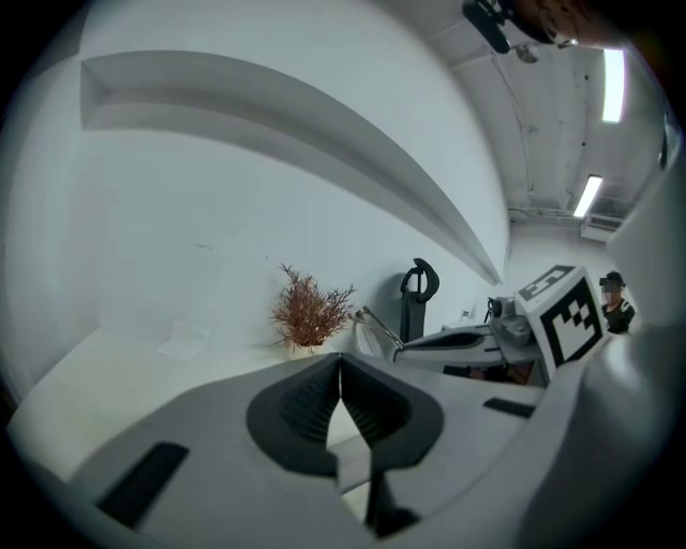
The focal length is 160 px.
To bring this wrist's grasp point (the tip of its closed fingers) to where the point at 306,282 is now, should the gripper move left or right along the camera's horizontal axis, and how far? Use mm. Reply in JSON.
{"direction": "left", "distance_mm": 121}

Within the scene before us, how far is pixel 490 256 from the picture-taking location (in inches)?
55.41

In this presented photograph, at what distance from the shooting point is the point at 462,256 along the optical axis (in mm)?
1253

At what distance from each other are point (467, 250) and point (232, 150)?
1.81 m

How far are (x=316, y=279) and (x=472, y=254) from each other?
1713 millimetres

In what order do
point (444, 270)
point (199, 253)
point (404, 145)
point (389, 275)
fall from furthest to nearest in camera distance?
point (444, 270) → point (389, 275) → point (404, 145) → point (199, 253)

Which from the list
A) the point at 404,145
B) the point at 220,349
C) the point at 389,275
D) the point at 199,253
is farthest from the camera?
the point at 389,275

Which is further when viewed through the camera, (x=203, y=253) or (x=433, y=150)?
(x=433, y=150)

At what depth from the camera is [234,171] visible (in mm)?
339

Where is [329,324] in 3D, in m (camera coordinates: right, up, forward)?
(-0.035, -0.134, 0.423)

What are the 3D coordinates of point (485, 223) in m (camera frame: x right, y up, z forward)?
(1.250, 0.449, 1.115)

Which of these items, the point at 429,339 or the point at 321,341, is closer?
the point at 429,339

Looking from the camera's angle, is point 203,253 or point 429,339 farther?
point 203,253

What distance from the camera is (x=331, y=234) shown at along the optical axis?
532 millimetres

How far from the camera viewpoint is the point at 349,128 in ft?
1.29

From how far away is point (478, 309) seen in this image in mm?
2087

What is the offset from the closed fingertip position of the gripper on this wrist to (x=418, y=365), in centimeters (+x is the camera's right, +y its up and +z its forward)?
(6.1, -2.9, 1.8)

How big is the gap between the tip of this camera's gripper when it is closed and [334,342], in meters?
0.56

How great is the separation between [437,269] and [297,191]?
975mm

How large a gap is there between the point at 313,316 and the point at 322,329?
0.04m

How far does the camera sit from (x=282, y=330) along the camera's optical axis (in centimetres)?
49.2

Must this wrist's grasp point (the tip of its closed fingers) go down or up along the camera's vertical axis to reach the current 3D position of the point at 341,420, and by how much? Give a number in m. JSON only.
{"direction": "down", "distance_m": 0.253}

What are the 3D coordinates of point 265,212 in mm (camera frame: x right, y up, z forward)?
(-214, 172, 408)

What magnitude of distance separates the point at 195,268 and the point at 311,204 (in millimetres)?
376

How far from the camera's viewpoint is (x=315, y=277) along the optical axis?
0.53 m

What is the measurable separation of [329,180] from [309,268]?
11.82 inches

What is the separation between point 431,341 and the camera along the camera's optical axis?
0.539 feet
